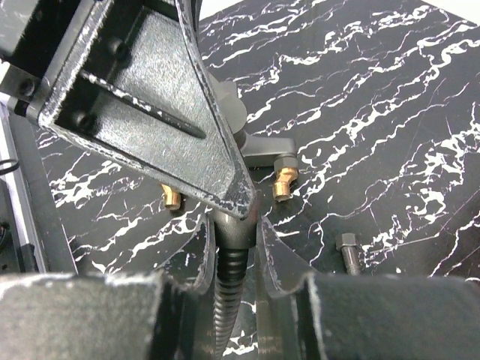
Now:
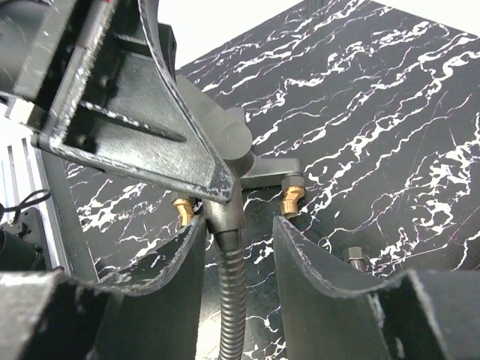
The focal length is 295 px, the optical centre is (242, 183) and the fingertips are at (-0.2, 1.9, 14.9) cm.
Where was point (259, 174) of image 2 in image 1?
[251, 153]
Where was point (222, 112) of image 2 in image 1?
[215, 83]
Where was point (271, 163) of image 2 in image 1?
[263, 142]
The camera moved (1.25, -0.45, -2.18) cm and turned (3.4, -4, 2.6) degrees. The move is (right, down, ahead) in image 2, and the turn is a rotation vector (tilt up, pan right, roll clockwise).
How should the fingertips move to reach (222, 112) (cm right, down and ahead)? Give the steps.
Same point in image 1: (215, 83)
Lens distortion: small
With the camera's turn undone = (215, 83) rotated by (-3.4, 4, -2.6) degrees = (232, 103)
Disparity in x = 232 − 222 = 10 px
Pixels from centre = 232 − 242 = -10 px
Depth = (focal length × move right − pixels from centre × move ahead) / disparity = (295 × 1.25 − (-10) × (-2.18)) / 10 = (368.75 − 21.8) / 10 = 346.95 / 10 = 34.7 cm
Right of the camera = (x − centre x) × depth / focal length = (222 − 242) × 34.7 / 295 = -2.4 cm
Down from the camera = (y − centre y) × depth / focal length = (112 − 183) × 34.7 / 295 = -8.4 cm
From the fingertips = (right, down, depth) − fingertips = (-2.4, -8.4, 34.7) − (-0.2, 1.9, 14.9) = (-2.2, -10.3, 19.8) cm
Between the fingers? no
